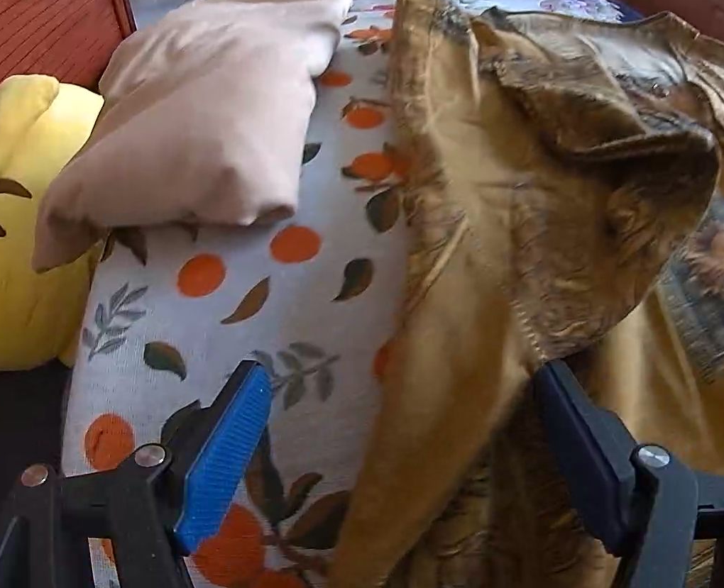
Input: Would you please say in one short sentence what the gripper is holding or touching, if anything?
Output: The gripper's jaws are open with nothing held between them, though the right jaw may be touching the brown garment.
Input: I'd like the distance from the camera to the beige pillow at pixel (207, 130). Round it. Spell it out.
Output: Fifteen centimetres
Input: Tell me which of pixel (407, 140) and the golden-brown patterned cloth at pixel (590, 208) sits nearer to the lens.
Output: The golden-brown patterned cloth at pixel (590, 208)
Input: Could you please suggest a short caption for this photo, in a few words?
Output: Open gripper above garment and patterned fabric
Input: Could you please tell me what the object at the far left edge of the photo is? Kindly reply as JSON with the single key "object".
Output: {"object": "soft yellow item, possibly a plush toy or cushion"}
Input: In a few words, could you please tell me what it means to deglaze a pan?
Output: Loosening browned bits with liquid
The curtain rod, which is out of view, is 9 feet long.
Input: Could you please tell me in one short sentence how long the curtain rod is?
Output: The curtain rod is 9 feet long.
